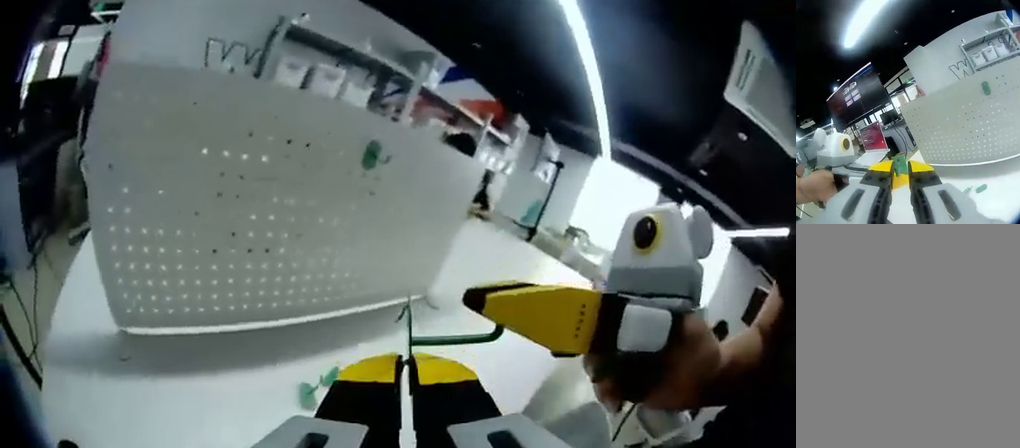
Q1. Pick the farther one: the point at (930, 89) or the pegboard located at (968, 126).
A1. The point at (930, 89).

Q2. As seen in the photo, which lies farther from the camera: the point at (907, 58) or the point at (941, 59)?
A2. The point at (907, 58).

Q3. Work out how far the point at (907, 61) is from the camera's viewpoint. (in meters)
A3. 2.88 metres.

